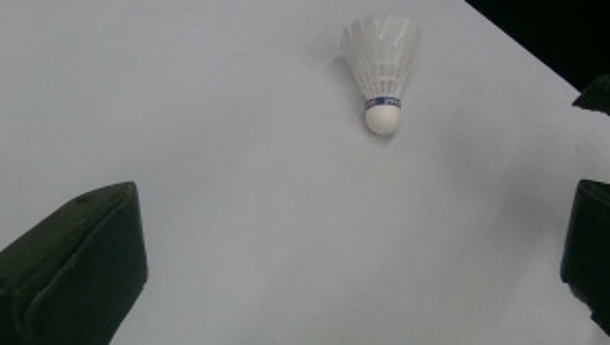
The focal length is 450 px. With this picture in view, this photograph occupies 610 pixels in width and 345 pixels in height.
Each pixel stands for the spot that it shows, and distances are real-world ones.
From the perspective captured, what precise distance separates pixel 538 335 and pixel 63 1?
38.8 cm

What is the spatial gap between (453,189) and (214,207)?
17.8 centimetres

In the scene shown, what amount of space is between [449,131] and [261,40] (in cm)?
16.6

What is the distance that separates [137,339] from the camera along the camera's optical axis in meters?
0.21

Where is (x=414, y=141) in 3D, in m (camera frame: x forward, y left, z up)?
(0.345, -0.084, 0.024)

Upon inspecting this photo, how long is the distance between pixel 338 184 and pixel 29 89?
195 mm

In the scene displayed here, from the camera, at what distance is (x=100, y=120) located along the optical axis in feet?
0.88

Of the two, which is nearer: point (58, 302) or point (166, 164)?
point (58, 302)

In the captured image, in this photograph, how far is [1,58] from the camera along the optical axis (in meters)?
0.27

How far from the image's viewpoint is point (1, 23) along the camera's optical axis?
27.8 cm

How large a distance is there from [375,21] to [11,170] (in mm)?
246

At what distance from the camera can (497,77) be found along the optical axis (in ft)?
1.39

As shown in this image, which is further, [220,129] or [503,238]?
[503,238]

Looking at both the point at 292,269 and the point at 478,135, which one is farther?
the point at 478,135

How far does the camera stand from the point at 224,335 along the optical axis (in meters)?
0.23

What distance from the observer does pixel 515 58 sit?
451mm

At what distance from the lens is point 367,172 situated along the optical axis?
31.3cm

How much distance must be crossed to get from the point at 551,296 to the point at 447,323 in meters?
0.09

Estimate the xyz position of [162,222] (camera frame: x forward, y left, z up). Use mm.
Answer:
(249, 79, -27)

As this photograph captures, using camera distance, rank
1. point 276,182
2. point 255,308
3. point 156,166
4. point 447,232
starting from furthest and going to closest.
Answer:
point 447,232
point 276,182
point 156,166
point 255,308

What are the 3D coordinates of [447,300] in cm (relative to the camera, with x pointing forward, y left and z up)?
(28.2, -9.0, -8.1)

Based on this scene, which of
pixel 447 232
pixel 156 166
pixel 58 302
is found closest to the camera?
pixel 58 302

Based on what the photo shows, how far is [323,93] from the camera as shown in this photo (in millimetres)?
339
